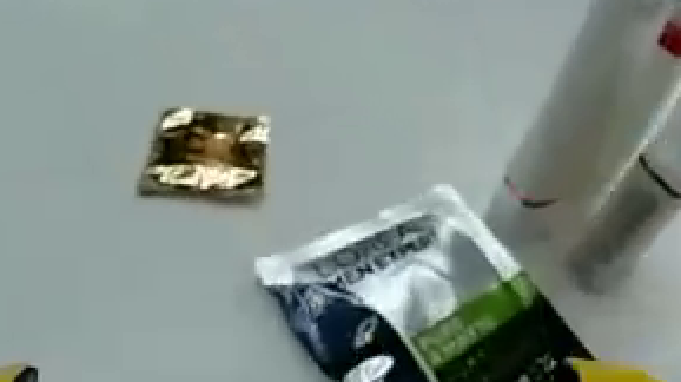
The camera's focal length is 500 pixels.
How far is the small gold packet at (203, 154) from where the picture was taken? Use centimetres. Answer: Around 26.6 cm
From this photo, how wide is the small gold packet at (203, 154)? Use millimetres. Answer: Around 61 mm
